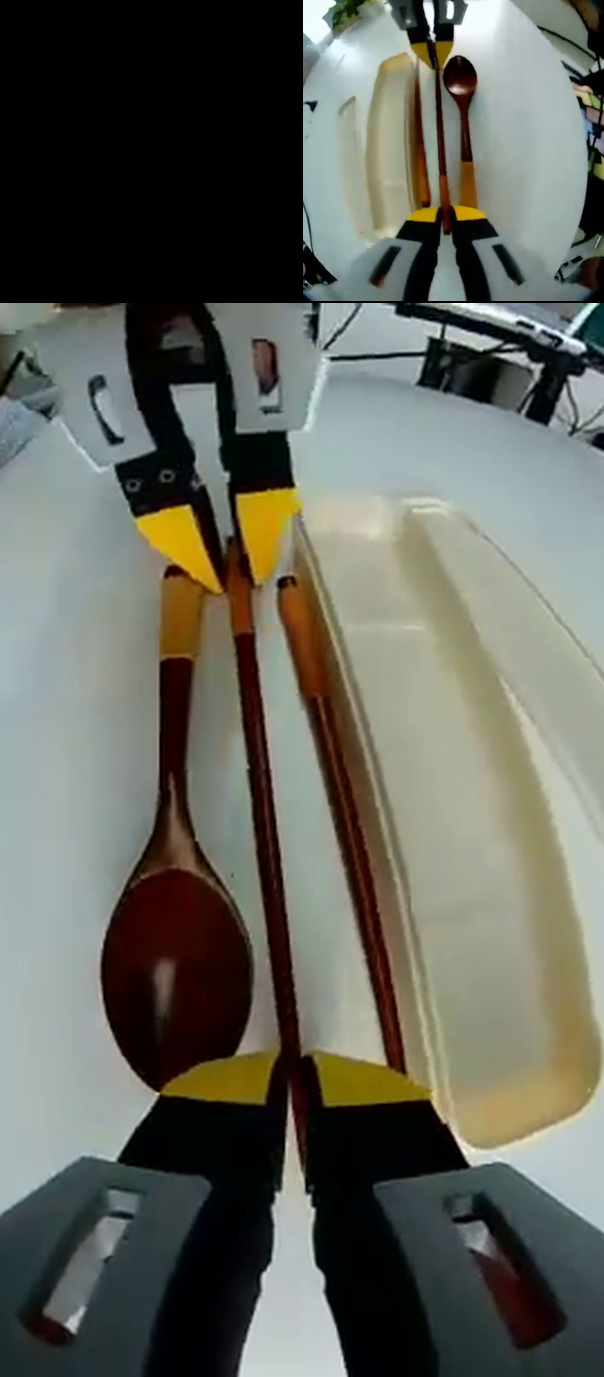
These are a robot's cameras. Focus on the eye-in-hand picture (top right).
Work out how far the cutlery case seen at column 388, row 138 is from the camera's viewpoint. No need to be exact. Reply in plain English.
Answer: The camera is separated from the cutlery case seen at column 388, row 138 by 139 mm.
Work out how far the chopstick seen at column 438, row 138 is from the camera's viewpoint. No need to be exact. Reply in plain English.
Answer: The camera is separated from the chopstick seen at column 438, row 138 by 129 mm.
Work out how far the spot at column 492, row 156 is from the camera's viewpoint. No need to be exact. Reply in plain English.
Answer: The camera is separated from the spot at column 492, row 156 by 124 mm.
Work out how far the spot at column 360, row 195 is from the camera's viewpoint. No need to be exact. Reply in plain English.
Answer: The camera is separated from the spot at column 360, row 195 by 133 mm.
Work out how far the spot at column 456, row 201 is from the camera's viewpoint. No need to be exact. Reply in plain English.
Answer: The camera is separated from the spot at column 456, row 201 by 121 mm.
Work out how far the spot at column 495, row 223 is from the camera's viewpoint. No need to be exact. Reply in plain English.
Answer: The camera is separated from the spot at column 495, row 223 by 112 mm.
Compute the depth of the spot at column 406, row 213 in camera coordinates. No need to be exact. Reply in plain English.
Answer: The distance from the camera to the spot at column 406, row 213 is 122 mm.
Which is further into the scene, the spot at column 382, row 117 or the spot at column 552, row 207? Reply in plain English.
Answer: Comparing the spot at column 382, row 117 with the spot at column 552, row 207, the object at greater depth is the spot at column 382, row 117.
